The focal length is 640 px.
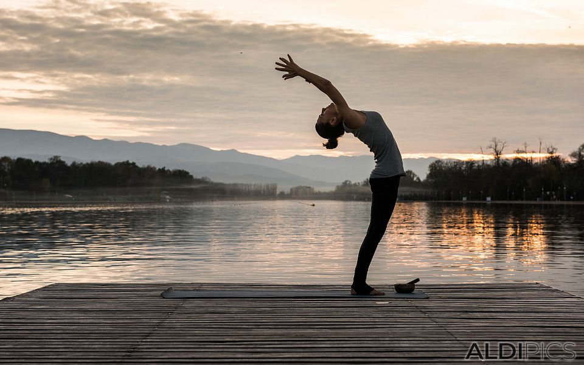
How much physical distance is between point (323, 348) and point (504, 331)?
1.89m

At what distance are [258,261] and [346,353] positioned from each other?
20.6m

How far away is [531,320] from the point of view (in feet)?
21.7

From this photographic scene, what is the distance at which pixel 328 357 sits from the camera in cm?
529

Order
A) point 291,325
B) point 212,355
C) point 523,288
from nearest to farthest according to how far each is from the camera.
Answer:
point 212,355 → point 291,325 → point 523,288

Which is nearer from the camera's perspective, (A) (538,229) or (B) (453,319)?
(B) (453,319)

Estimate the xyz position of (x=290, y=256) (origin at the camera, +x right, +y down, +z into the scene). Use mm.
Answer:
(-67, 3276, 28234)

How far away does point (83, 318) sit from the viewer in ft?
22.1

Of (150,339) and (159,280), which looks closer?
(150,339)

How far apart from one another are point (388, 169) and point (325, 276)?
1401 centimetres

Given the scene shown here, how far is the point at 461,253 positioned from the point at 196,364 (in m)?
26.0

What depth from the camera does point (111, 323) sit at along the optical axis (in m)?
6.52

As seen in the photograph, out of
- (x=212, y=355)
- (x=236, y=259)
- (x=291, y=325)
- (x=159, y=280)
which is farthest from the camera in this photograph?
(x=236, y=259)

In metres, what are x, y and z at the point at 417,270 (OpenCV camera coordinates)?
(4.51, 3.17, 22.97)

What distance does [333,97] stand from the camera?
666cm

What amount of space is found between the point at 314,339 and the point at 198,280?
13991 mm

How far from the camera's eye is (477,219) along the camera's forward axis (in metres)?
72.3

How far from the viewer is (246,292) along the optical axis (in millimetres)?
8273

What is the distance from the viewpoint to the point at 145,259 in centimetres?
2627

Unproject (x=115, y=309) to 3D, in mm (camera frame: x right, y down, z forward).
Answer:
(-2002, 1442, 7242)

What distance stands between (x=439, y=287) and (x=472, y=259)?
19.1 meters

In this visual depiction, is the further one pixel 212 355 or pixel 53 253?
pixel 53 253

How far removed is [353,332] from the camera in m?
6.11
